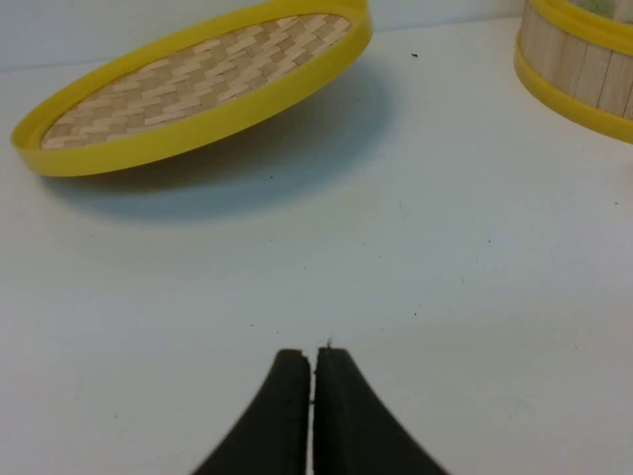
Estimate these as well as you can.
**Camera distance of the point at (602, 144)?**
404 millimetres.

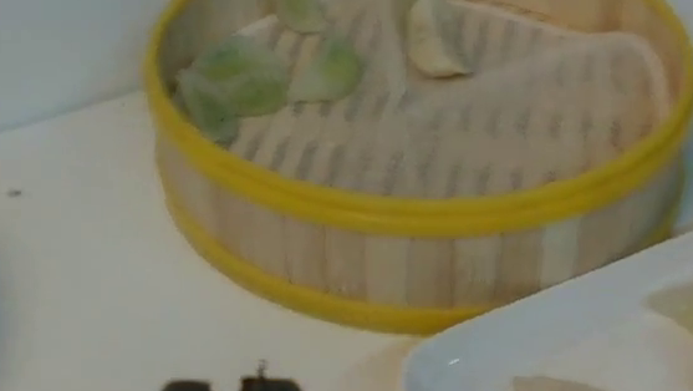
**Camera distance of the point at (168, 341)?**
473 millimetres.

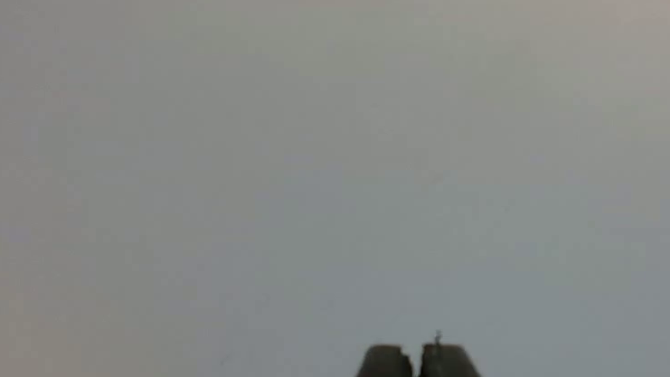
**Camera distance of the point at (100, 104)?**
555 millimetres.

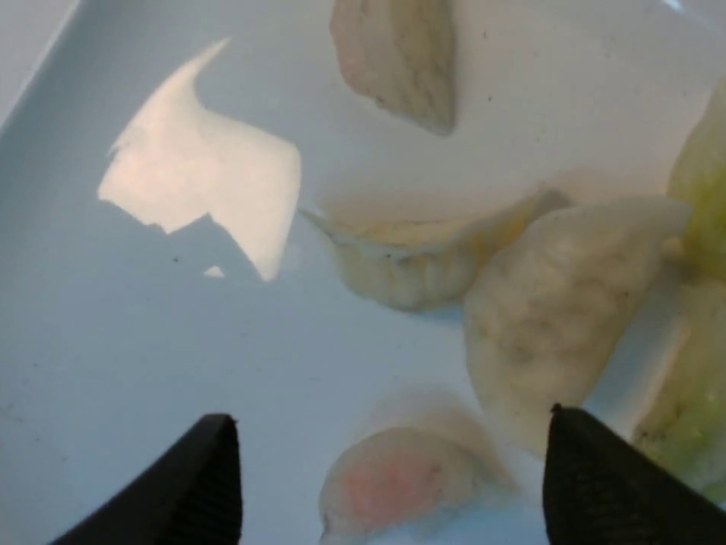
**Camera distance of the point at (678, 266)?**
158 millimetres.

